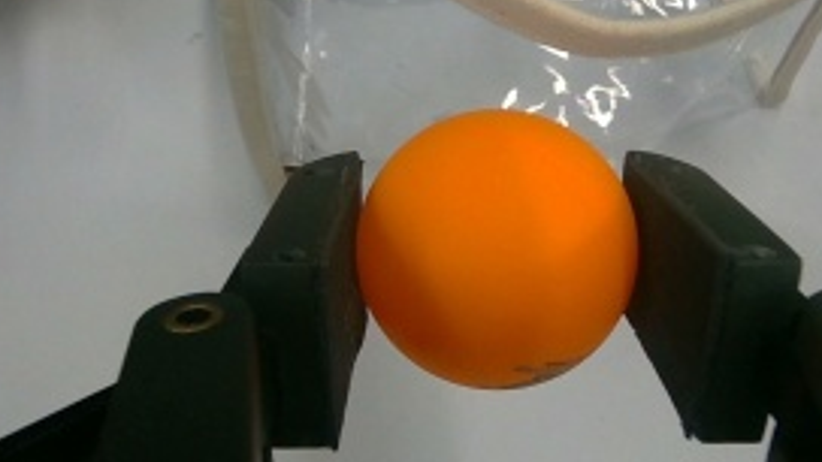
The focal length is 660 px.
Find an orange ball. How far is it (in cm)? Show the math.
Location: (497, 240)
Opposite edges: (398, 150), (593, 345)
Size in pixels = sqrt((593 - 398)^2 + (345 - 150)^2) = 276 px
Physical size: about 4.0 cm
Distance = focal length * physical size / size in pixels = 660 * 4.0 / 276 = 9.6 cm
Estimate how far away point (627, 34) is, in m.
0.106
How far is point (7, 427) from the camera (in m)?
0.293
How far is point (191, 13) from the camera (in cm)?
34.8
